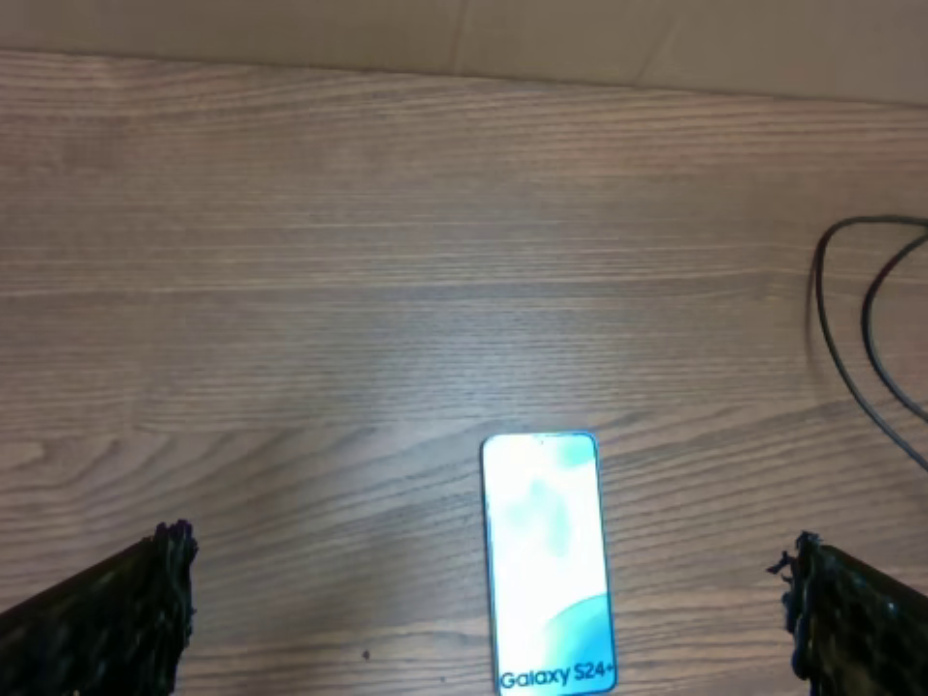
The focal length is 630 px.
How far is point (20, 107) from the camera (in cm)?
39.4
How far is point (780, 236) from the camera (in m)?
0.484
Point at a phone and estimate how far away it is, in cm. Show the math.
Pixel: (553, 629)
Edge pixels: (490, 568), (605, 560)
Size in the image = √((605 − 490)² + (568 − 560)²) = 115 px
True size ≈ 7.3 cm
Depth = focal length × true size ÷ size in the image = 630 × 7.3 ÷ 115 = 40.0 cm
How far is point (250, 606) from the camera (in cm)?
35.7
